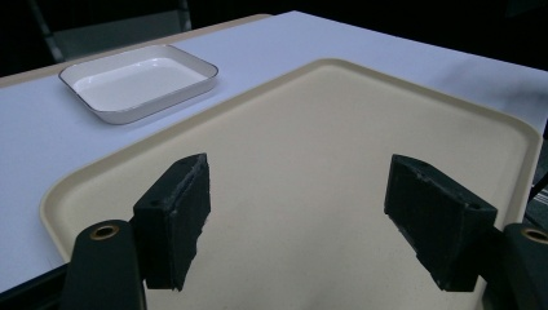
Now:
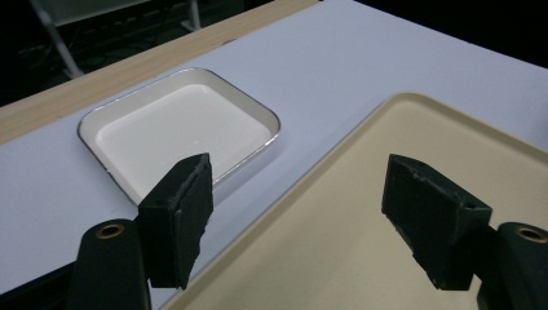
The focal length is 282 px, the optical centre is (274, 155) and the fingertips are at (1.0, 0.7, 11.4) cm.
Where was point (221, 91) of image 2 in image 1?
[180, 60]
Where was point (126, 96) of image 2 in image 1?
[100, 59]
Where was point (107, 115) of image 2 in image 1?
[84, 71]
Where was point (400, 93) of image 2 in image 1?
[324, 59]
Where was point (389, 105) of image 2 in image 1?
[313, 66]
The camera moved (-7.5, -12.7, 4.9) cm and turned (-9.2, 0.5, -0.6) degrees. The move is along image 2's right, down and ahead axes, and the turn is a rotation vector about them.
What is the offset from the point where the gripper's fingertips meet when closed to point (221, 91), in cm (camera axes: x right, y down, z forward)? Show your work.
In image 1: (180, 60)
Lens distortion: small
With the camera's turn undone = (180, 60) rotated by (9.2, -0.5, 0.6) degrees = (172, 5)
Parallax in y = 5 - 91 = -86 px
Pixels from centre = 5 - 155 = -150 px
Depth = (focal length × move down - pixels from centre × move ahead) / parallax = (282 × (-12.7) - (-150) × 4.9) / (-86) = (-3581.4 - (-735)) / (-86) = -2846.4 / (-86) = 33.1 cm
Right of the camera = (x - centre x) × depth / focal length = (221 - 274) × 33.1 / 282 = -6.2 cm
Down from the camera = (y - centre y) × depth / focal length = (91 - 155) × 33.1 / 282 = -7.5 cm
Offset = (right, down, depth) - fingertips = (-6.2, -7.5, 33.1) - (1.0, 0.7, 11.4) = (-7.2, -8.2, 21.7) cm
Would the fingertips close on that exact spot? no
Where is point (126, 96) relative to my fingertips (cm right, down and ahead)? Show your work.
In image 1: (100, 59)
Lens distortion: small
With the camera's turn undone = (100, 59) rotated by (9.2, -0.5, 0.6) degrees = (85, 2)
Parallax in y = 2 - 96 = -94 px
Pixels from centre = 2 - 155 = -153 px
Depth = (focal length × move down - pixels from centre × move ahead) / parallax = (282 × (-12.7) - (-153) × 4.9) / (-94) = (-3581.4 - (-749.7)) / (-94) = -2831.7 / (-94) = 30.1 cm
Right of the camera ≈ -16.0 cm
Down from the camera ≈ -6.4 cm
Offset = (right, down, depth) - fingertips = (-16.0, -6.4, 30.1) - (1.0, 0.7, 11.4) = (-17.0, -7.1, 18.7) cm
Would the fingertips close on that exact spot? no
